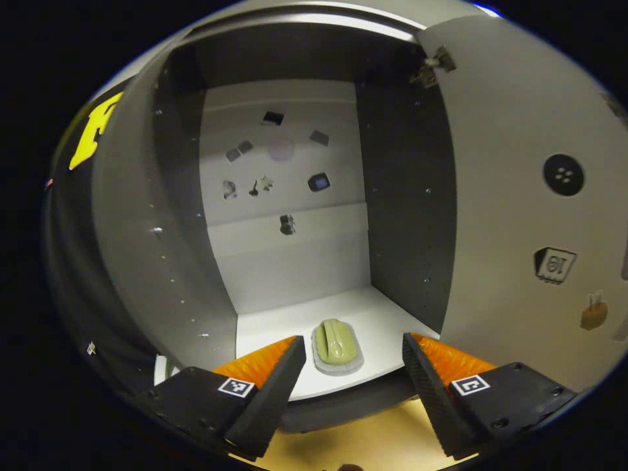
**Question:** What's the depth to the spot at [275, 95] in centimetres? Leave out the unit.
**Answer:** 37.5

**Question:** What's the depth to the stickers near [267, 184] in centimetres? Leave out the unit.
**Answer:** 42.4

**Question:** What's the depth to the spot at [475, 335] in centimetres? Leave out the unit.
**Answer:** 18.7

